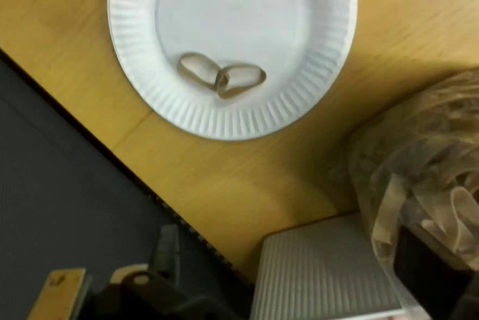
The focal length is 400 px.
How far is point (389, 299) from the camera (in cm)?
33.4
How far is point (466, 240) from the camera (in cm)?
26.2
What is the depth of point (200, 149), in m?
0.458
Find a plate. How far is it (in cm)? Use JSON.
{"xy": [232, 28], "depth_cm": 37.9}
